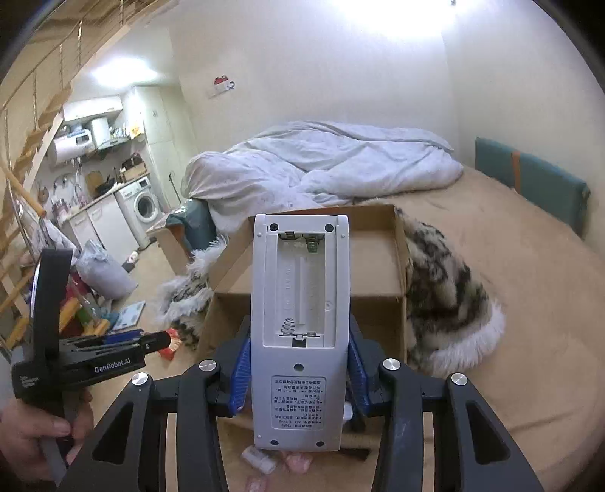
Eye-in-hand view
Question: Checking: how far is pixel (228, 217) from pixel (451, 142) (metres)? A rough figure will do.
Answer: In the real scene, pixel (228, 217) and pixel (451, 142) are separated by 1.7 metres, point to point.

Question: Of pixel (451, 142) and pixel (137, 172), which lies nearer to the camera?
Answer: Pixel (451, 142) and pixel (137, 172) differ in depth, and the closer of them is pixel (451, 142).

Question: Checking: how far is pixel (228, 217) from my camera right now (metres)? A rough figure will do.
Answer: Judging by eye, pixel (228, 217) is 0.7 metres from the camera.

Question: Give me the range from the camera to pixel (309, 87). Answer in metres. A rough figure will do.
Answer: Pixel (309, 87) is at a depth of 1.3 metres.

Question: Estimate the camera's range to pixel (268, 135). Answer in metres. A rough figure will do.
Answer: Pixel (268, 135) has a depth from the camera of 1.4 metres.

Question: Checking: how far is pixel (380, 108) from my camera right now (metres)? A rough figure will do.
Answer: The camera's distance to pixel (380, 108) comes out to 1.3 metres.

